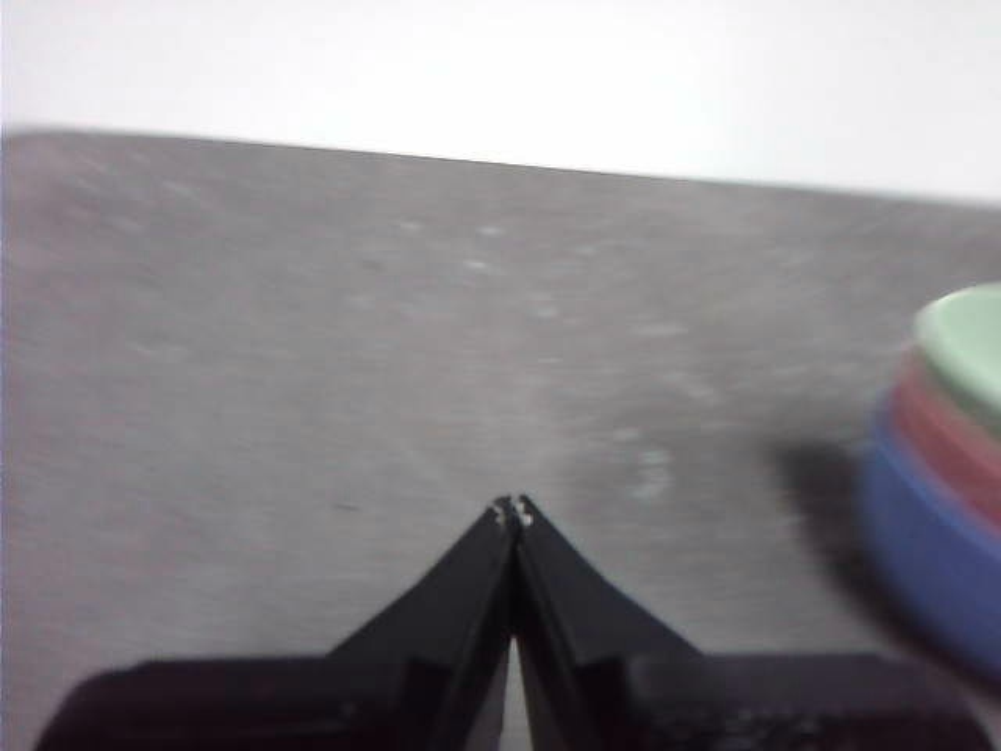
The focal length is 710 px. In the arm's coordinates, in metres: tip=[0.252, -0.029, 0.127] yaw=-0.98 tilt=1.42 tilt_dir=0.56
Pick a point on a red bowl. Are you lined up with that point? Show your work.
Red bowl: at (954, 446)
Going straight down, the gripper lands: below the picture
Offset right in the picture ≈ 0.153 m
Offset up in the picture ≈ 0.091 m
Picture right, in the arm's axes = (cos(yaw), sin(yaw)) = (cos(-0.98), sin(-0.98)) = (0.557, -0.830)
Picture up, in the arm's axes = (-sin(yaw), cos(yaw)) = (0.830, 0.557)
Move = offset right · picture right + offset up · picture up = 0.153 · (0.557, -0.830) + 0.091 · (0.830, 0.557) = (0.161, -0.076) m
New position = tip + move = (0.252, -0.029) + (0.161, -0.076) = (0.413, -0.105) m
Distance to move = √(0.161² + (-0.076)²) = 0.178 m
Lined up (within 0.02 m)? 0.178 ≥ 0.02, so no
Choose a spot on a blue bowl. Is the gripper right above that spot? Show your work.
Blue bowl: at (932, 551)
Going straight down, the gripper lands: below the picture
Offset right in the picture ≈ 0.164 m
Offset up in the picture ≈ 0.088 m
Picture right, in the arm's axes = (cos(yaw), sin(yaw)) = (cos(-0.98), sin(-0.98)) = (0.557, -0.830)
Picture up, in the arm's axes = (-sin(yaw), cos(yaw)) = (0.830, 0.557)
Move = offset right · picture right + offset up · picture up = 0.164 · (0.557, -0.830) + 0.088 · (0.830, 0.557) = (0.164, -0.087) m
New position = tip + move = (0.252, -0.029) + (0.164, -0.087) = (0.416, -0.116) m
Distance to move = √(0.164² + (-0.087)²) = 0.186 m
Lined up (within 0.02 m)? 0.186 ≥ 0.02, so no
